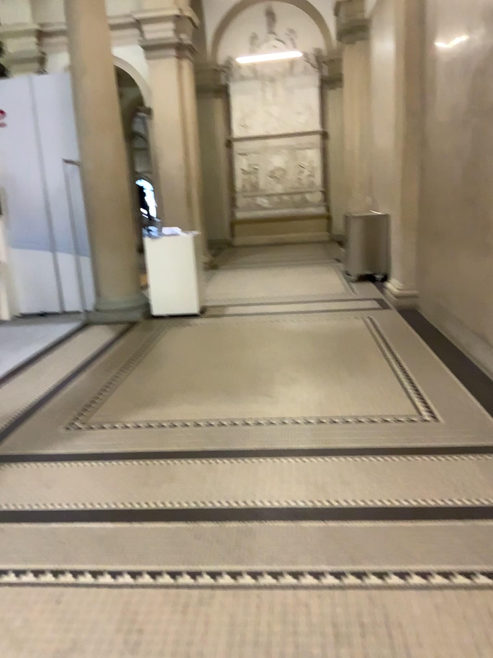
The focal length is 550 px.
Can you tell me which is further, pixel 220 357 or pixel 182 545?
pixel 220 357

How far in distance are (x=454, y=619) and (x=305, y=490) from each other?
3.15ft

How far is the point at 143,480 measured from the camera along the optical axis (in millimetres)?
2898

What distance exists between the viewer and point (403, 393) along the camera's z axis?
386 cm

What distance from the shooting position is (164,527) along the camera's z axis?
246 cm

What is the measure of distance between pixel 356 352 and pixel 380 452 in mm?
1807

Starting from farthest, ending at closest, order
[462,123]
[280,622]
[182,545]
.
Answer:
[462,123]
[182,545]
[280,622]

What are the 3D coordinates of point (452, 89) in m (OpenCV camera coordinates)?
(1.80, -2.02, 4.77)

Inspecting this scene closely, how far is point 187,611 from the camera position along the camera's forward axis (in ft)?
6.29

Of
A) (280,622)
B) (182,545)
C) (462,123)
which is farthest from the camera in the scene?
(462,123)

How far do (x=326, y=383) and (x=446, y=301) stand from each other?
5.32 ft

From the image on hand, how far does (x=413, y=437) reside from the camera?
319cm

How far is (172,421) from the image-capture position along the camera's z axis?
3.65 metres

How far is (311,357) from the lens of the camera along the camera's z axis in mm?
4715

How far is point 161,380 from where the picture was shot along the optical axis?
14.5ft

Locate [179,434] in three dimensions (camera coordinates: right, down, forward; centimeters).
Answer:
(-41, 71, 344)

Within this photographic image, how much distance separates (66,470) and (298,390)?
5.70 ft

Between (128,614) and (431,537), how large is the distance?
1.23 m

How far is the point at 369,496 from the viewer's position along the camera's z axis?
2.61m

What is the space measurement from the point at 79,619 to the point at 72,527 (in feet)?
1.85

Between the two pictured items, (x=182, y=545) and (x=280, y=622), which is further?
(x=182, y=545)

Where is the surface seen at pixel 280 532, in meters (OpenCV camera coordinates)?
(0.15, 0.90, 2.34)
